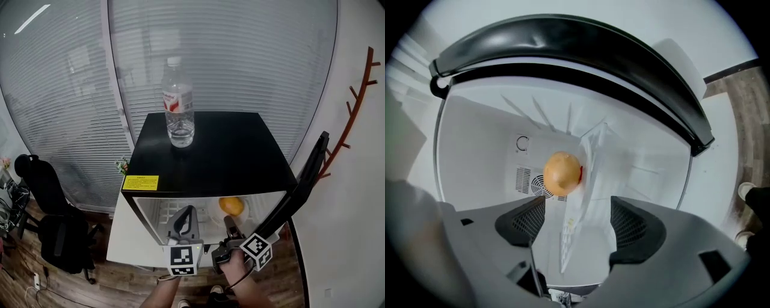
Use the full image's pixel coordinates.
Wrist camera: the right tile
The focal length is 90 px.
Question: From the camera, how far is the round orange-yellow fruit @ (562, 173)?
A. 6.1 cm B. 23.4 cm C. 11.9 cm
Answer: C

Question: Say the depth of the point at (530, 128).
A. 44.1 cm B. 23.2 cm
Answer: B

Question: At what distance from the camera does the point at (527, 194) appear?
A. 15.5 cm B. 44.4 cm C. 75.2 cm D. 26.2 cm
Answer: D

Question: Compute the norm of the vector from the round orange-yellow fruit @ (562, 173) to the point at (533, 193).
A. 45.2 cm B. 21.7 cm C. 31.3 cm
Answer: B

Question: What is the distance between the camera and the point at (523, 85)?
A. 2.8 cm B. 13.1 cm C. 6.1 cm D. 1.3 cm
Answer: C

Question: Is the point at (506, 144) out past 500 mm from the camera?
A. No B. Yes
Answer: A

